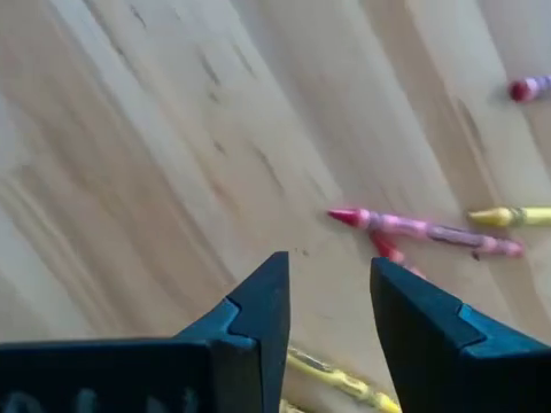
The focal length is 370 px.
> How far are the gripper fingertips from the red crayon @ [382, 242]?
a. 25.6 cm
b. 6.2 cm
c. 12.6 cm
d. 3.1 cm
b
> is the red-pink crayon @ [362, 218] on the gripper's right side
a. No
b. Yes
b
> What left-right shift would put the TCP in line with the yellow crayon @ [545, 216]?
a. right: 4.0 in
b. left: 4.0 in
a
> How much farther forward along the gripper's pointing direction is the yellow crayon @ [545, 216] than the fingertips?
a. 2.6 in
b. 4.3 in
a
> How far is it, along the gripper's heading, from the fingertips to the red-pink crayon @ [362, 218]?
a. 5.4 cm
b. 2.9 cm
a
